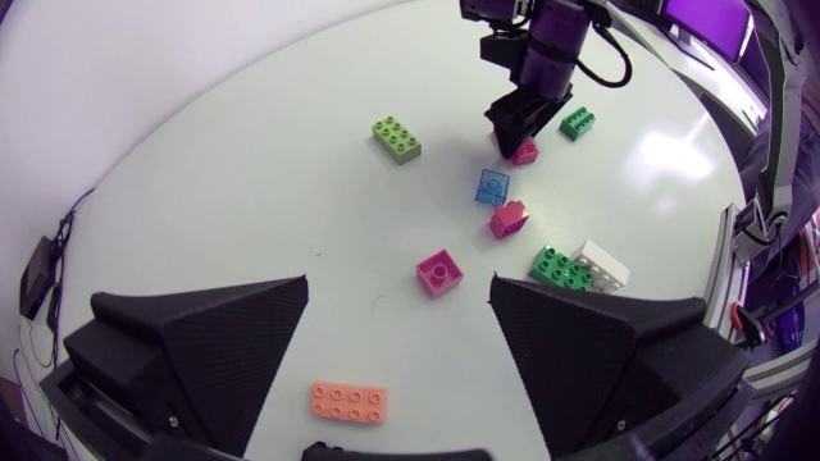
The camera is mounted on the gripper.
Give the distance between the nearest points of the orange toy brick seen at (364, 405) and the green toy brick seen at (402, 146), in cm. 23.8
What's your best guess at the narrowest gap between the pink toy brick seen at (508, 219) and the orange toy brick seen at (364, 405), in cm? 17.7
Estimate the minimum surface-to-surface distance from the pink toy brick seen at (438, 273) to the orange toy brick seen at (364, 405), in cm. 9.1
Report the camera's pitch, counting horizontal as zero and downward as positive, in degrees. 64
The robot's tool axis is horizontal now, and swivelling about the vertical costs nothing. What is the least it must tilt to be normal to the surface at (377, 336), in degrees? 90
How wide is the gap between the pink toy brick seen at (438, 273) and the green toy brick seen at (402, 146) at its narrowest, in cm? 12.0
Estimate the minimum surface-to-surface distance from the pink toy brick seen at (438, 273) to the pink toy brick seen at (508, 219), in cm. 5.5
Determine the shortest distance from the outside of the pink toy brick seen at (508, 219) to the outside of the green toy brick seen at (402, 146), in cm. 11.6
